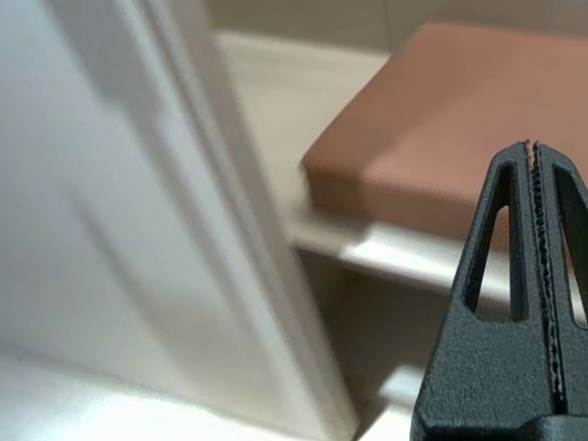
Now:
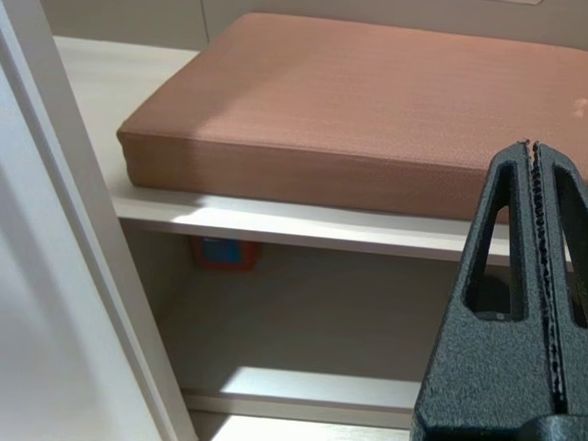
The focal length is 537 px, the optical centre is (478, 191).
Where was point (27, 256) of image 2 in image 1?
[224, 281]
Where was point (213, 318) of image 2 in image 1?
[379, 313]
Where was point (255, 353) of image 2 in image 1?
[411, 355]
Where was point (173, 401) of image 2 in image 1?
[337, 396]
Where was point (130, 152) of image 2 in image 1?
[310, 183]
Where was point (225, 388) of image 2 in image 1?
[383, 385]
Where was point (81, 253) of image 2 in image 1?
[263, 286]
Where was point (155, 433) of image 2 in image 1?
[321, 423]
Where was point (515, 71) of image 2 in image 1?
out of view
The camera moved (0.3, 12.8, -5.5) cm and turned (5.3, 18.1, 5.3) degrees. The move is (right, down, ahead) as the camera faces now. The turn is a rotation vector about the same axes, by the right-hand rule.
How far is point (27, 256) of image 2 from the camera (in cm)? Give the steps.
In image 1: (224, 281)
Lens distortion: too large to triangulate
Depth ≈ 55.3 cm
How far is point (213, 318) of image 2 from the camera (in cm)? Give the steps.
In image 1: (379, 313)
Lens distortion: small
Corrected for the turn = (379, 313) rotated by (-5.3, -18.1, -5.3) degrees = (197, 403)
Parallax in y = 403 - 318 = 85 px
Pixels from centre = 403 - 191 = 212 px
Depth = (focal length * move down - pixels from centre * move ahead) / parallax = (537 * 12.8 - 212 * (-5.5)) / 85 = (6873.6 - (-1166)) / 85 = 8039.6 / 85 = 94.6 cm
